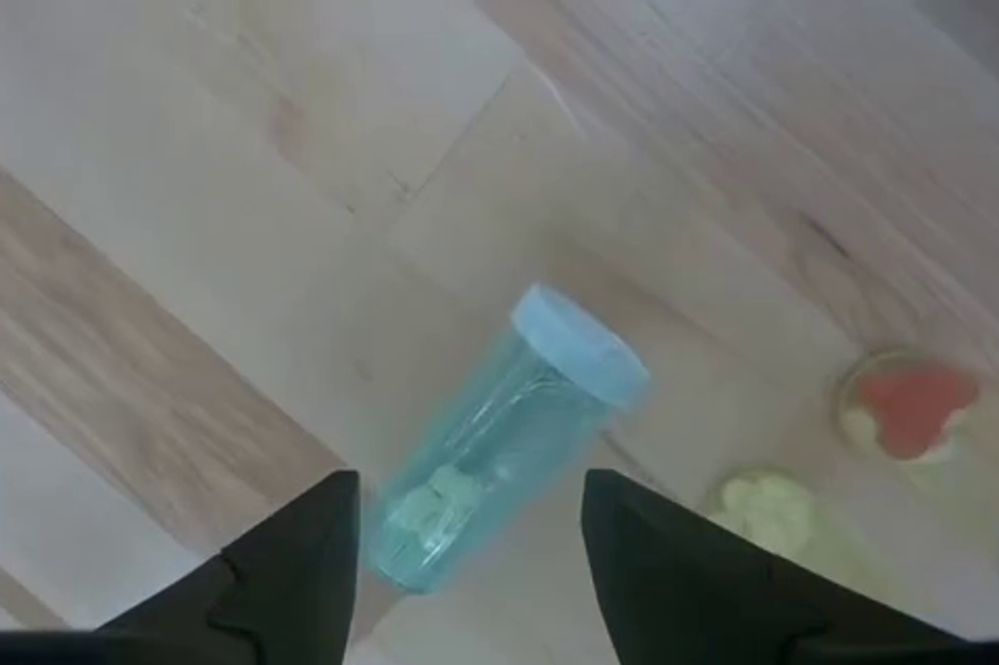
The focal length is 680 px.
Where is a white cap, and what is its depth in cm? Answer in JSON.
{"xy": [557, 326], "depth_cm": 13.0}
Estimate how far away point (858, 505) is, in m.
0.133
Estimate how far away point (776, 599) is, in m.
0.065
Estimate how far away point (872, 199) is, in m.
0.119
